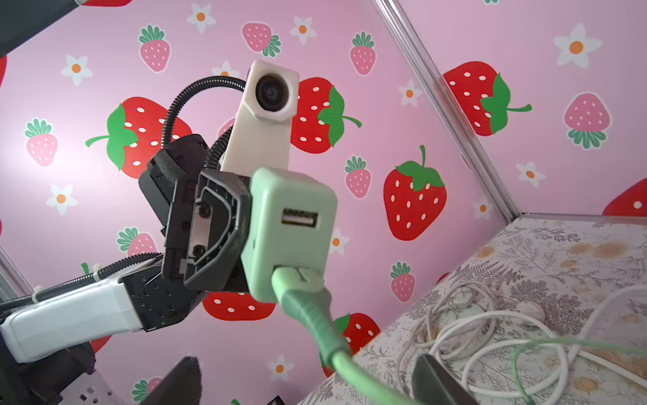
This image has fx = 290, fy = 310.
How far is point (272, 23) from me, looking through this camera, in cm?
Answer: 68.1 centimetres
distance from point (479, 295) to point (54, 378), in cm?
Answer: 65.0 centimetres
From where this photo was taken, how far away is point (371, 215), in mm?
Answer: 723 millimetres
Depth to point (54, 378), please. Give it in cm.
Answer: 28.5 centimetres
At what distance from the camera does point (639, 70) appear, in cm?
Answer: 42.8 centimetres
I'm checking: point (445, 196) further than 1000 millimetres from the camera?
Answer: no
